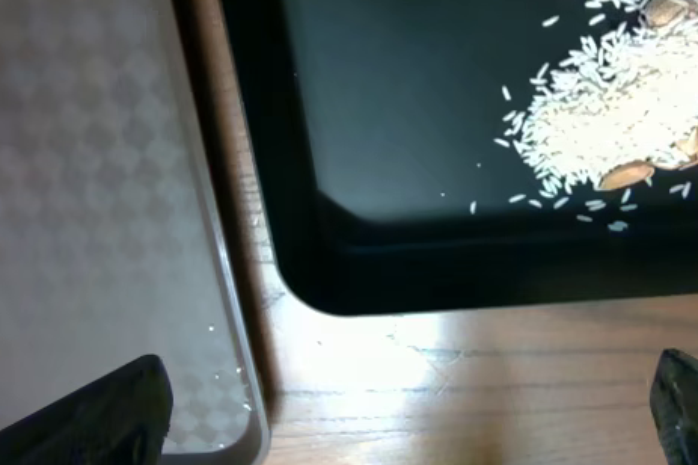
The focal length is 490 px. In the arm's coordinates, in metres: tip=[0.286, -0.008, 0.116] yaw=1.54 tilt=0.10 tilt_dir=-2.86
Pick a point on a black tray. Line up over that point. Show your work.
Black tray: at (383, 36)
Going straight down, the gripper lands at: (411, 199)
Error right in the image ≈ -0.011 m
Error up in the image ≈ 0.067 m
Image right, in the arm's axes = (cos(yaw), sin(yaw)) = (cos(1.54), sin(1.54)) = (0.031, 1.000)
Image up, in the arm's axes = (-sin(yaw), cos(yaw)) = (-1.000, 0.031)
Move = error right * image right + error up * image up = -0.011 * (0.031, 1.000) + 0.067 * (-1.000, 0.031) = (-0.067, -0.009) m
Goal = tip + move = (0.286, -0.008) + (-0.067, -0.009) = (0.219, -0.017) m
Distance to move = sqrt((-0.067)^2 + (-0.009)^2) = 0.068 m
Lined up to begin with (within 0.02 m)? 0.068 >= 0.02, so no
